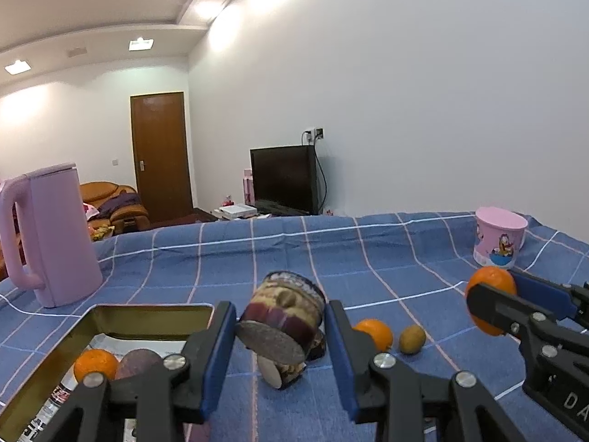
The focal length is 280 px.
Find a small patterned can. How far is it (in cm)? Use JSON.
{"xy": [283, 309], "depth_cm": 10.6}
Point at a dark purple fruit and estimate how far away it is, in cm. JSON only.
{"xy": [140, 362], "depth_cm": 17.5}
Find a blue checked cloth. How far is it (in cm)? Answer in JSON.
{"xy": [401, 255], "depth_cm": 43.5}
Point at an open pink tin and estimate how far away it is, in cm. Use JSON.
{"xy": [150, 313], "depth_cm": 25.8}
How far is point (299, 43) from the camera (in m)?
1.62
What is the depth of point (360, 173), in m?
1.50
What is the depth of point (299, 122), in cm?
185.1
